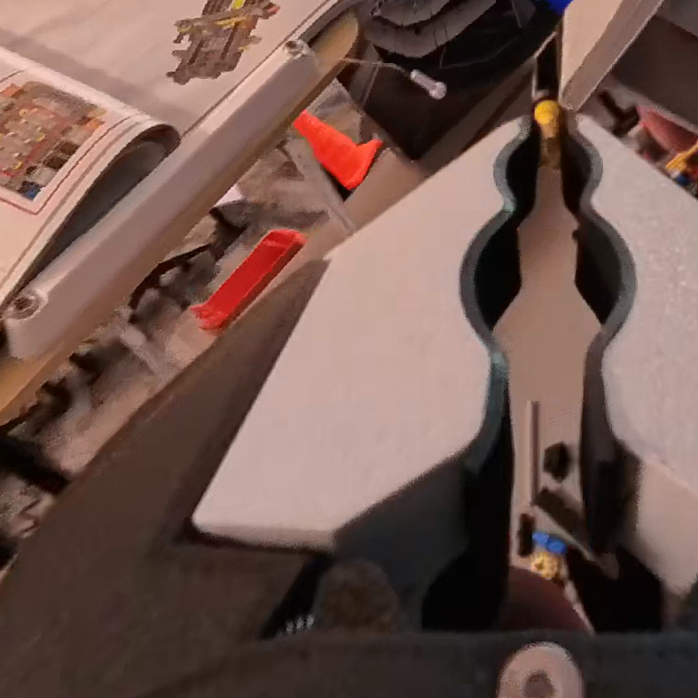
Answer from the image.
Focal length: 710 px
**Question:** how far is it pixel x=125, y=634 to pixel x=562, y=552
Measure in centimetres.
**Answer:** 24.1 centimeters

**Question:** distance pixel x=74, y=210 and pixel x=450, y=209
Measure in centimetres.
**Answer:** 29.7 centimeters

**Question:** I wonder if pixel x=562, y=552 is further away from the camera than pixel x=125, y=634.
**Answer:** yep

**Question:** What is the depth value of pixel x=216, y=511 (centimetres)?
**Answer:** 7.5 centimeters

**Question:** the depth at pixel x=370, y=394 (centimetres)?
**Answer:** 8.1 centimeters

**Question:** Find the distance between pixel x=216, y=511 and pixel x=370, y=394. Measure in centimetres.
**Answer:** 1.8 centimeters

**Question:** How big is the depth gap between pixel x=74, y=210 and pixel x=450, y=209 (centimetres)?
**Answer:** 26.2 centimeters

